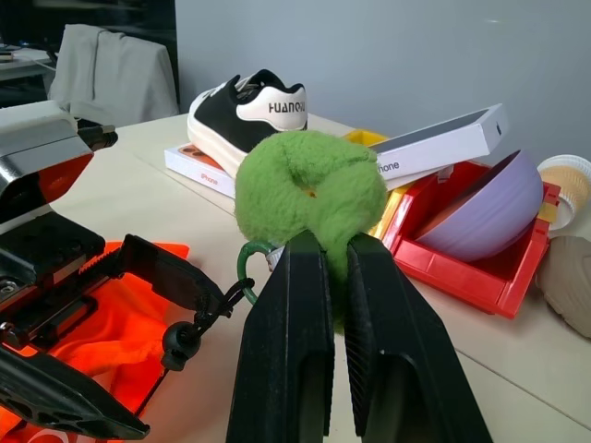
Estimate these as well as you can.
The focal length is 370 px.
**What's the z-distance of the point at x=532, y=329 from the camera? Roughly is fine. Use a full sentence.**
From where the picture was taken, the point at x=532, y=329 is about 296 millimeters away.

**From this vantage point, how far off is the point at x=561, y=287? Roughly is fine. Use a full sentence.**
The distance between the lens and the point at x=561, y=287 is 301 millimeters.

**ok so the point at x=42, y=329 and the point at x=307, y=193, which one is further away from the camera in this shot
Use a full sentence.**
Comparing how far the point at x=42, y=329 and the point at x=307, y=193 are from the camera, the farther is the point at x=42, y=329.

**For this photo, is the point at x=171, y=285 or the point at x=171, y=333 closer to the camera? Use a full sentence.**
Looking at the point at x=171, y=285 and the point at x=171, y=333, what sits nearer the lens is the point at x=171, y=333.

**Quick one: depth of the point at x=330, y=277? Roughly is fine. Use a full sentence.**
From where the picture was taken, the point at x=330, y=277 is about 85 millimeters away.

